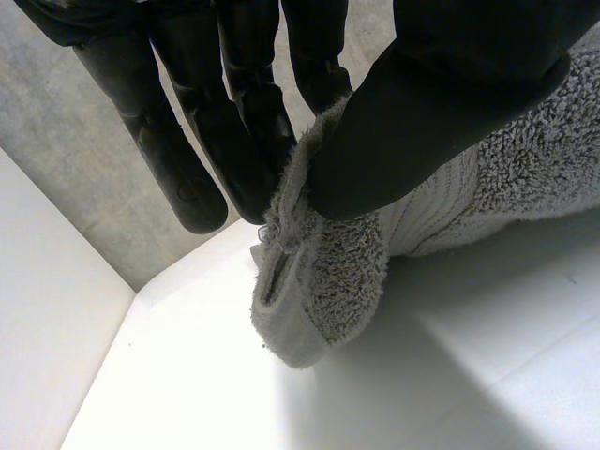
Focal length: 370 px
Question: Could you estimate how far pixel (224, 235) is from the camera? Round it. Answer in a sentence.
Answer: The estimated depth of pixel (224, 235) from the camera is 63 cm.

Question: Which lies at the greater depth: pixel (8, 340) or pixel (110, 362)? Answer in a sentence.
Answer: Of pixel (8, 340) and pixel (110, 362), the more distant from the viewpoint is pixel (110, 362).

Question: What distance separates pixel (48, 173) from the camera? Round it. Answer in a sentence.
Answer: From the viewpoint of this photo, pixel (48, 173) is 59 cm away.

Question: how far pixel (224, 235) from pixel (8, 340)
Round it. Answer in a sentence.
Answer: In the real scene, pixel (224, 235) and pixel (8, 340) are separated by 32 cm, point to point.

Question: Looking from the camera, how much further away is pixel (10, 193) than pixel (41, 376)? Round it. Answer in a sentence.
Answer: The depth gap between pixel (41, 376) and the farther pixel (10, 193) is 14 cm.

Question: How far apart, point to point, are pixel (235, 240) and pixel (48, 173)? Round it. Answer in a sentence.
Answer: Measured in 3D, the distance from pixel (235, 240) to pixel (48, 173) is 32 cm.

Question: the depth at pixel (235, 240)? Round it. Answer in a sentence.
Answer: The depth of pixel (235, 240) is 58 cm.

